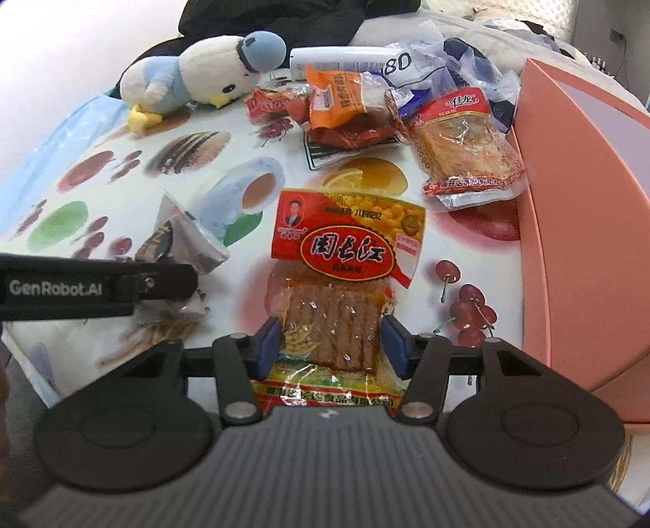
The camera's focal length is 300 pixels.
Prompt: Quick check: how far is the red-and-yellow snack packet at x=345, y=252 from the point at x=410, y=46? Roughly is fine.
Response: 37 cm

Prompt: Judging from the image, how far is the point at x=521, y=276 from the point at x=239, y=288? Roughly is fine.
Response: 20 cm

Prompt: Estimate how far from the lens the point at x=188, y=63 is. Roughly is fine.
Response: 32 cm

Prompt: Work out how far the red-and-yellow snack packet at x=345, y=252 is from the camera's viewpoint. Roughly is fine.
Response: 15 cm

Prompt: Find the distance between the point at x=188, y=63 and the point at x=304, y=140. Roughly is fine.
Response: 22 cm

